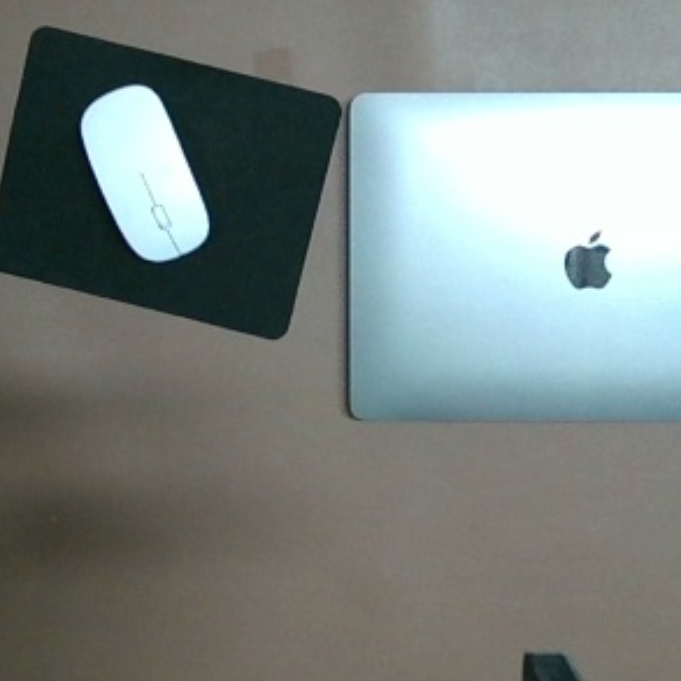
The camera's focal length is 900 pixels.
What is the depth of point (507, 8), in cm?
56.7
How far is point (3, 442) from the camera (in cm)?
61.3
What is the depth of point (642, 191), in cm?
57.0
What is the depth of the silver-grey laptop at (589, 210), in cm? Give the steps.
Physical span ≈ 20.9 cm
Edges: (589, 94), (589, 419)
Apparent span = 419 - 94 = 325 px
Depth = focal length * physical span / apparent span = 900 * 20.9 / 325 = 57.9 cm
